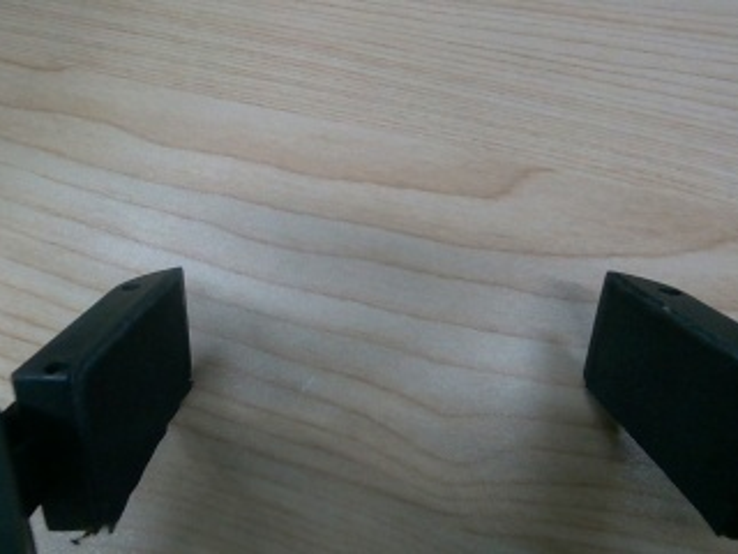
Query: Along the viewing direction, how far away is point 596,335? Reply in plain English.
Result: Seen from the camera, point 596,335 lies at a depth of 3.5 inches.
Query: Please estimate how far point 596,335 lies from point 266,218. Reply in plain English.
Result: Point 266,218 lies at a distance from point 596,335 of about 2.9 inches.
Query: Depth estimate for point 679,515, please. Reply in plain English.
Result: The distance from the camera to point 679,515 comes out to 3.6 inches.
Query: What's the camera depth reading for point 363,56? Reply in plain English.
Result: The z-distance from the camera to point 363,56 is 5.7 inches.
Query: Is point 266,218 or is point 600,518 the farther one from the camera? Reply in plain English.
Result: Of point 266,218 and point 600,518, the one with the larger depth is point 266,218.
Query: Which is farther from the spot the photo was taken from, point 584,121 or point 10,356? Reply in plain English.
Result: Looking at point 584,121 and point 10,356, the one further back is point 584,121.
